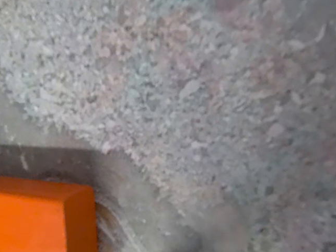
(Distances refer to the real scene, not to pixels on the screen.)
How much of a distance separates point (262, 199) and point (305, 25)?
38 millimetres

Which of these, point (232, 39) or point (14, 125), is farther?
point (14, 125)

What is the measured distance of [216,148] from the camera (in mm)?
87

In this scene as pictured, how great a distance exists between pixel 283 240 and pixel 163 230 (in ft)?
0.104

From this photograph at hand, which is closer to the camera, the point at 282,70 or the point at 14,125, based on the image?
the point at 282,70

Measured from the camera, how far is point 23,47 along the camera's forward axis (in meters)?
0.104

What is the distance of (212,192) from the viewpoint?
0.089 meters

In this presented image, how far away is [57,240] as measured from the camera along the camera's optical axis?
8.9 cm

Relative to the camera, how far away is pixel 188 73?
0.287 feet

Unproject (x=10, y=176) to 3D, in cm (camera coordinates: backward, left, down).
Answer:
(-11.2, 5.1, 1.5)

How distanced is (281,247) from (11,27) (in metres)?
0.094

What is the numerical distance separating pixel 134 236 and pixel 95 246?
12 millimetres

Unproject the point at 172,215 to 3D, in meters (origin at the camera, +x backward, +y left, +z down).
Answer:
(-0.094, -0.001, 0.023)

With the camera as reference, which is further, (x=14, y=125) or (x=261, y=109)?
(x=14, y=125)

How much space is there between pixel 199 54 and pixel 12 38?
5.7 centimetres

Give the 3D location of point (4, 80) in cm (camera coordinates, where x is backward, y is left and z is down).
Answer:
(-10.8, 5.0, -1.3)

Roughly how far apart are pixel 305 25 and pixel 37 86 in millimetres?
73

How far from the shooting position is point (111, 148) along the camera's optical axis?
9.8 cm

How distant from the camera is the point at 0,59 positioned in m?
0.108

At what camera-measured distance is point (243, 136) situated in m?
0.084

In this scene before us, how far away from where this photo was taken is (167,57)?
0.089 metres
